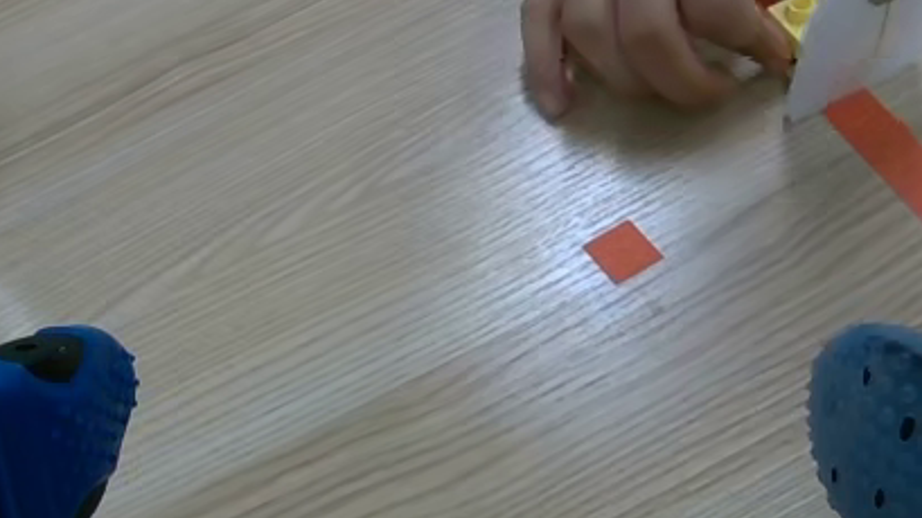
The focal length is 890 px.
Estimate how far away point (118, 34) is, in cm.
39.5
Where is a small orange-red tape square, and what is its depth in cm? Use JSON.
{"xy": [623, 253], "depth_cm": 31.5}
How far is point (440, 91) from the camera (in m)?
0.354
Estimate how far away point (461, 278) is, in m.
0.322
